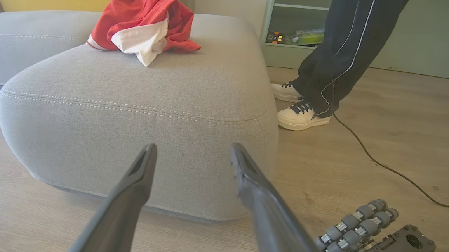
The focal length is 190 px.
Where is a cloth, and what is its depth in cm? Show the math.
Location: (144, 24)
Edge pixels: (103, 11), (196, 44)
Size in the image = sqrt((196 - 103)**2 + (44 - 11)**2) = 99 px
Actual size ~ 19.9 cm
Depth = focal length * actual size / size in the image = 190 * 19.9 / 99 = 38.2 cm
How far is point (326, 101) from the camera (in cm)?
77.1
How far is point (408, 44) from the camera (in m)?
1.457
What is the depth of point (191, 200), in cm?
35.8
